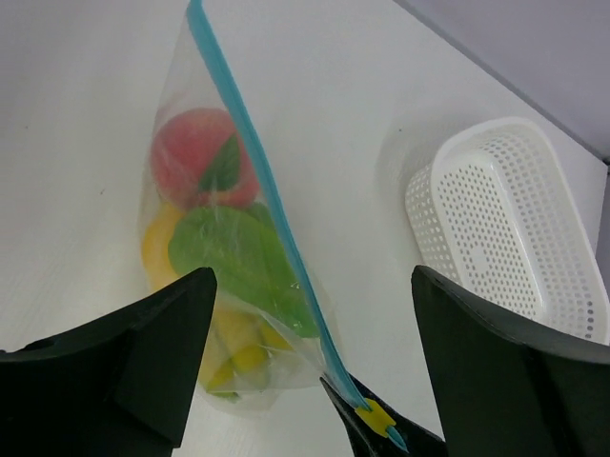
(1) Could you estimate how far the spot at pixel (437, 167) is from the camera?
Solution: 42.3cm
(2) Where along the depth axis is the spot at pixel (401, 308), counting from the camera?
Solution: 48.5cm
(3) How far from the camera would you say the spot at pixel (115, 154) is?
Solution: 37.3cm
